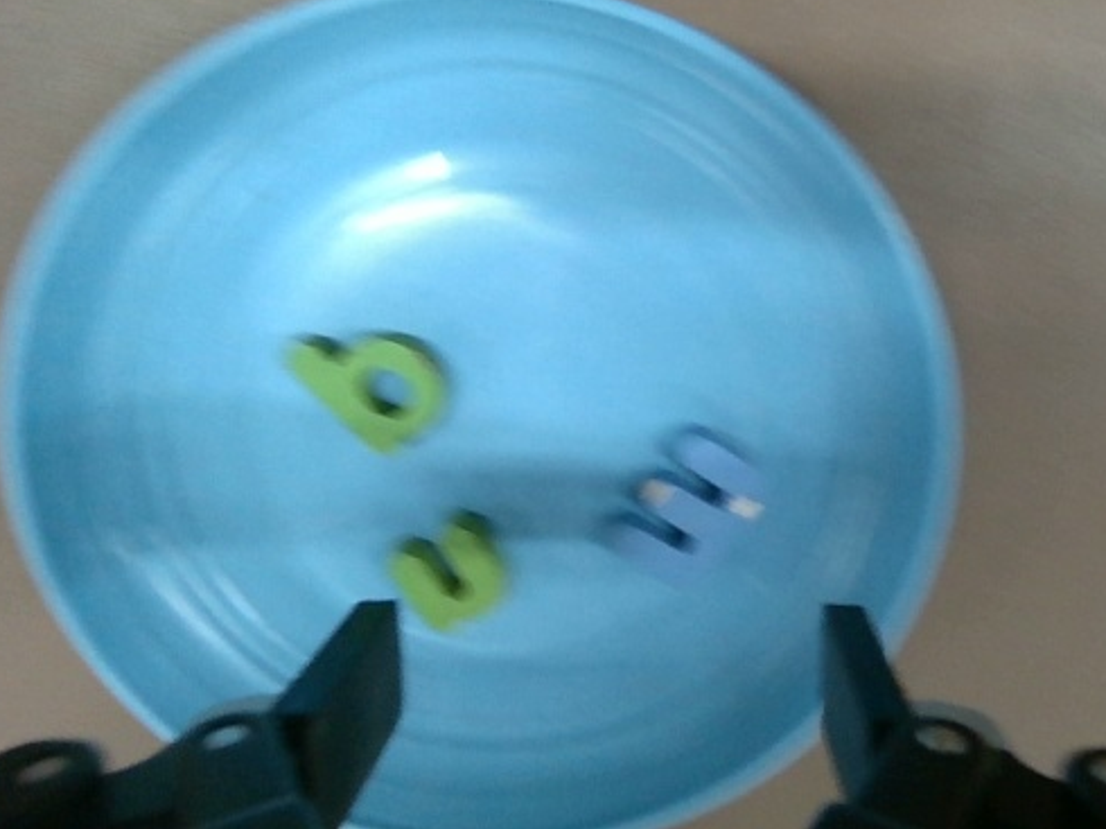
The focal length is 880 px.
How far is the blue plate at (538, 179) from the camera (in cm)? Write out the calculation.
Real size ≈ 20.0 cm
Edge pixels: (57, 189), (905, 628)
Apparent size = √((905 - 57)² + (628 - 189)²) = 955 px
Depth = focal length × real size / apparent size = 880 × 20.0 / 955 = 18.4 cm
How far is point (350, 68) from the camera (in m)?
0.175
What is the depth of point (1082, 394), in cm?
22.0
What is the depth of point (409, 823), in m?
0.211
